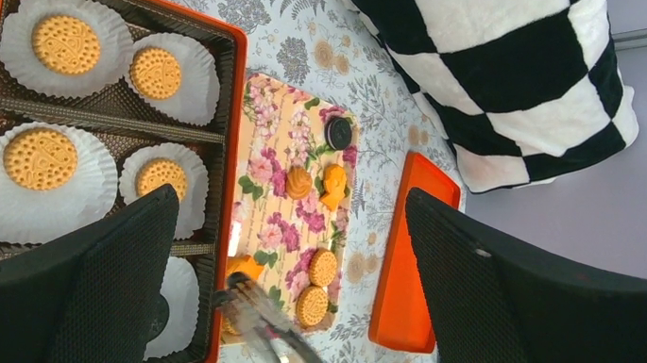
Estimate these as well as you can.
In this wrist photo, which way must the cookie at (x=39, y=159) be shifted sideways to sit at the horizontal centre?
right
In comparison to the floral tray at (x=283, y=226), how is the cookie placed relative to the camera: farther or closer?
closer
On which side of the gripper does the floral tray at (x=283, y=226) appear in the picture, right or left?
left
